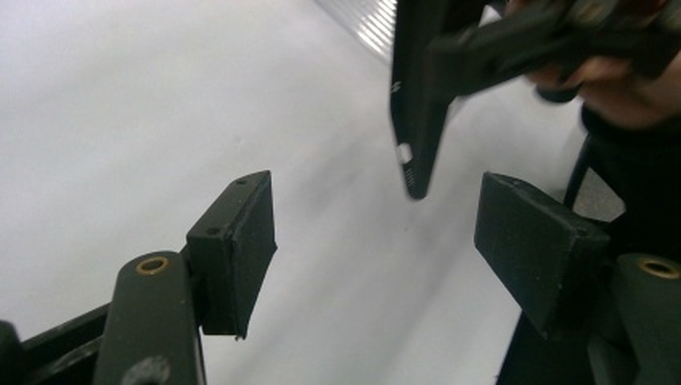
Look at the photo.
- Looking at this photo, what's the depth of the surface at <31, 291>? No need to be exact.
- 170 mm
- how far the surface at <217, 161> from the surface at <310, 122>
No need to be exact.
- 80 mm
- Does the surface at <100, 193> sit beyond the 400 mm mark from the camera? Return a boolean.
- False
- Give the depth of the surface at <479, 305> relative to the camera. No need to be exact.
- 264 mm
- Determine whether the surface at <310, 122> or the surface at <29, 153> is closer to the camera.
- The surface at <29, 153>
